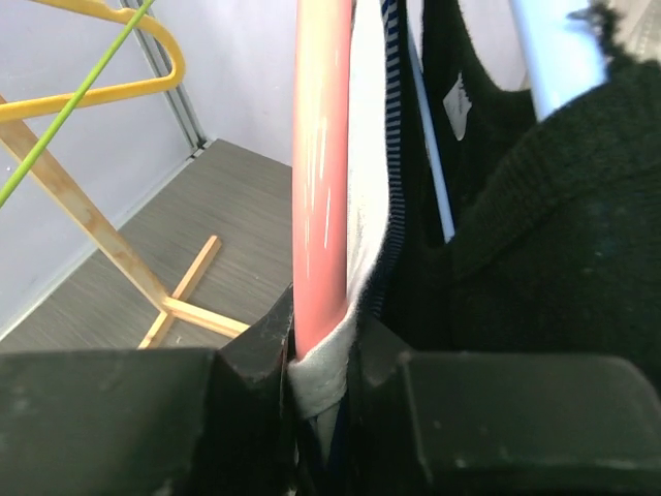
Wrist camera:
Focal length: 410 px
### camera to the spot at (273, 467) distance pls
Close to 0.068 m.

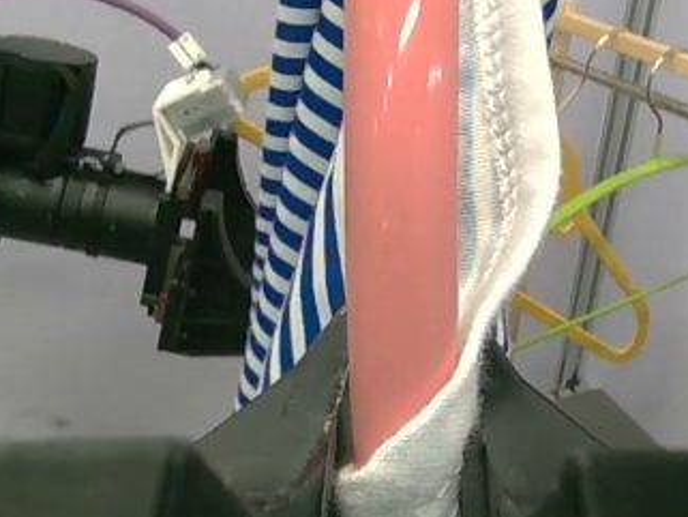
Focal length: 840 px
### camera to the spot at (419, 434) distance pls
Close to 0.085 m.

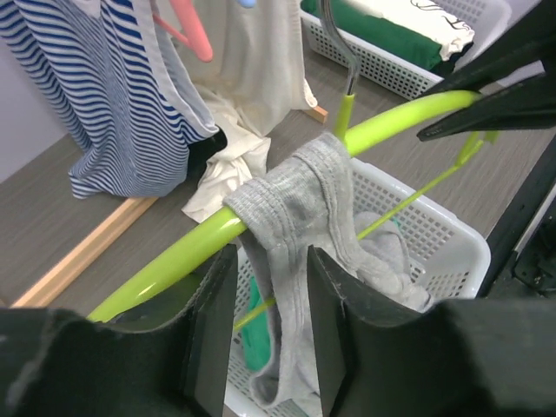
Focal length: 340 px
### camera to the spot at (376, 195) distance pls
Close to 0.497 m.

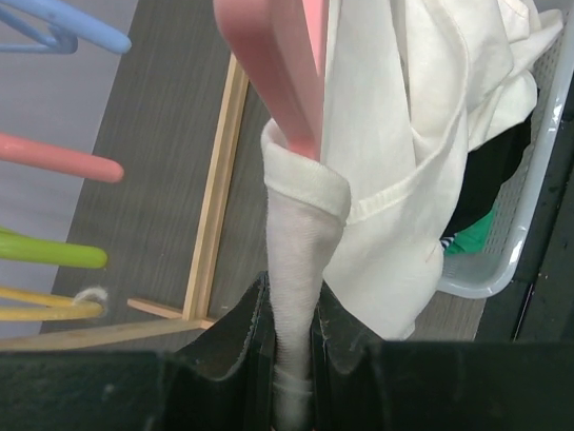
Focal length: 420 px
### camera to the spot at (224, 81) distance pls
Close to 0.672 m.

